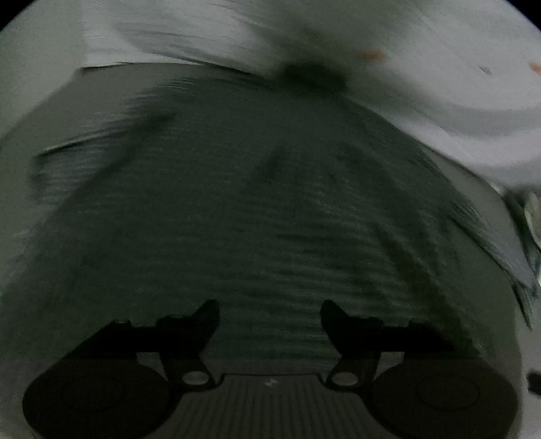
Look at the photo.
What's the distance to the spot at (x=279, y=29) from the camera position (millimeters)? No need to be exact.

Approximately 417 millimeters

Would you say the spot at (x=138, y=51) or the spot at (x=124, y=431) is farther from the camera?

The spot at (x=138, y=51)

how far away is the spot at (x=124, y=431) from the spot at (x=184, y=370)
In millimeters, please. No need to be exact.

Approximately 28 millimeters

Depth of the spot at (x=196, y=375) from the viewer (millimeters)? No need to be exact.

Approximately 60 millimeters

